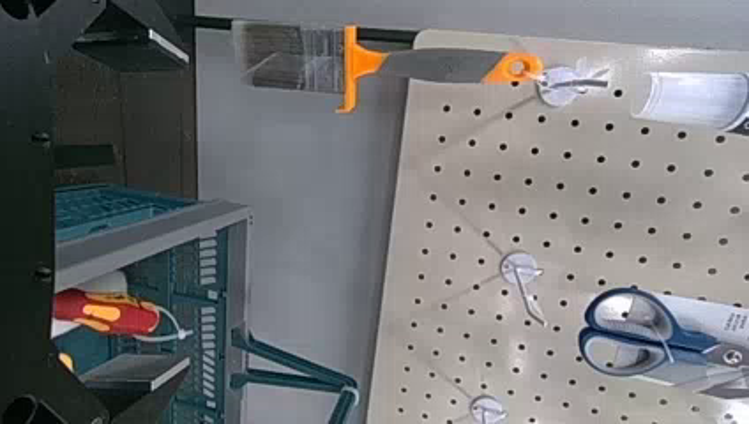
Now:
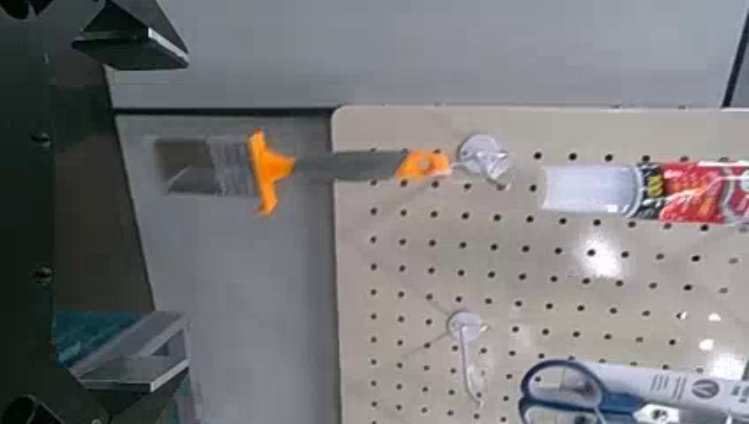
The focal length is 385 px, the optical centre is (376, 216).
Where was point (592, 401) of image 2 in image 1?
[661, 335]
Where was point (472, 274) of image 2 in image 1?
[533, 214]
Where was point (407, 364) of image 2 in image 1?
[452, 306]
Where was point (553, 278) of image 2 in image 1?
[617, 224]
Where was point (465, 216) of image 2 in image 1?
[535, 151]
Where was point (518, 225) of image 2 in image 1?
[588, 164]
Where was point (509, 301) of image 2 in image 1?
[568, 246]
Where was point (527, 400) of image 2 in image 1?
[591, 329]
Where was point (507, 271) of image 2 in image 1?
[571, 213]
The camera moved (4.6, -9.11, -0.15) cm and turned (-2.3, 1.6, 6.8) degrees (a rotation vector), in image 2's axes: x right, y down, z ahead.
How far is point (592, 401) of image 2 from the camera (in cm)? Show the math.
In image 1: (661, 335)
Lens distortion: small
With the camera's turn undone = (661, 335) rotated by (2.3, -1.6, -6.8) degrees = (653, 283)
Parallax in y = 283 − 401 = -118 px
Pixels from centre = 283 − 216 = 67 px
Depth = (focal length × move down − pixels from centre × move ahead) / parallax = (385 × (-9.11) − 67 × (-0.15)) / (-118) = (-3507.35 − (-10.05)) / (-118) = -3497.3 / (-118) = 29.6 cm
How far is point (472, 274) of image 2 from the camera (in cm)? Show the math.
In image 1: (533, 214)
Lens distortion: small
With the camera's turn undone = (533, 214) rotated by (2.3, -1.6, -6.8) degrees = (519, 181)
Parallax in y = 181 − 274 = -93 px
Pixels from centre = 181 − 216 = -35 px
Depth = (focal length × move down − pixels from centre × move ahead) / parallax = (385 × (-9.11) − (-35) × (-0.15)) / (-93) = (-3507.35 − 5.25) / (-93) = -3512.6 / (-93) = 37.8 cm
